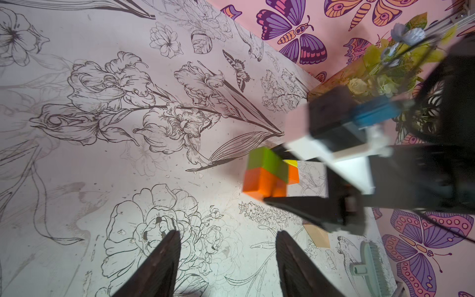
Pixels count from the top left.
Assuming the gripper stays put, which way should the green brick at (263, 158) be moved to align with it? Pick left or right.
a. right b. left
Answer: b
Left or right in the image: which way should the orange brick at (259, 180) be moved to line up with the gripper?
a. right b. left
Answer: b
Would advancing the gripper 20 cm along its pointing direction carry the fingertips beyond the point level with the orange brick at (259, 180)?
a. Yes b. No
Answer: a
